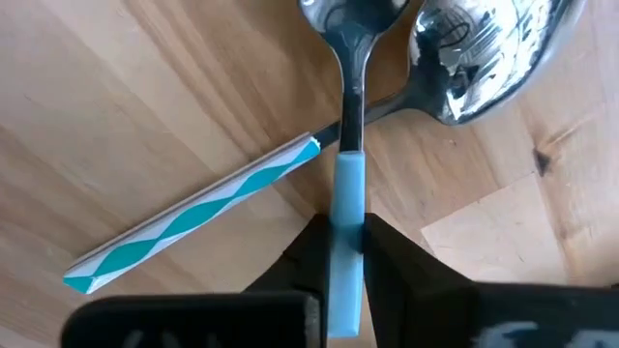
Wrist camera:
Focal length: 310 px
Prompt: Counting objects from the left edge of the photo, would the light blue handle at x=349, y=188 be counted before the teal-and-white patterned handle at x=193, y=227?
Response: no

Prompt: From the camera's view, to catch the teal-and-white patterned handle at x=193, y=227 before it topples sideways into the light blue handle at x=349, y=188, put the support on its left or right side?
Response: right

